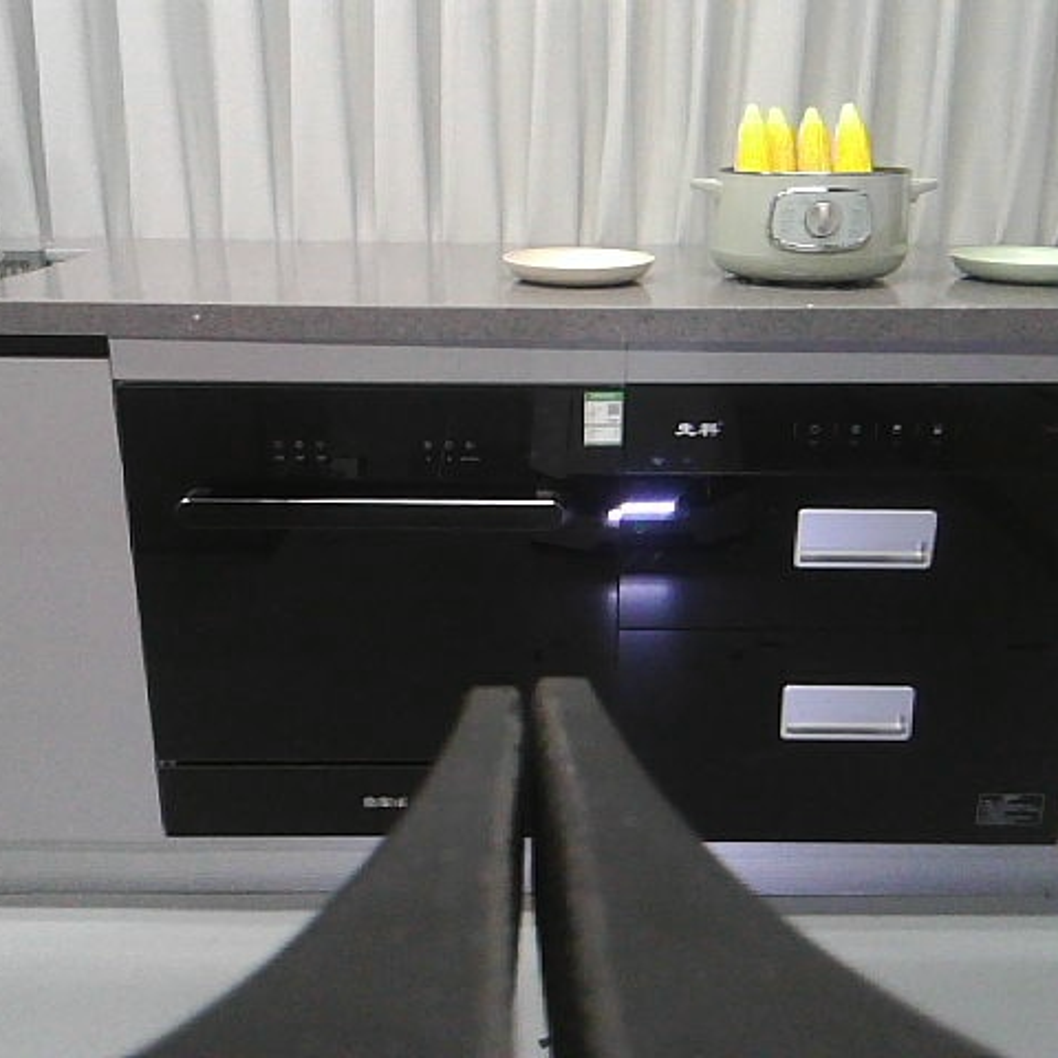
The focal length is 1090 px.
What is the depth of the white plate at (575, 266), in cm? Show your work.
Real size ~ 17.4 cm
Endpoints: (508, 266), (649, 266)
Size in the image = 649 - 508 = 141 px
Distance = focal length * real size / size in the image = 1090 * 17.4 / 141 = 134.5 cm
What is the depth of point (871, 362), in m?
1.230
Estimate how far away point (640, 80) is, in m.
1.724
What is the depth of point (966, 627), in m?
1.339
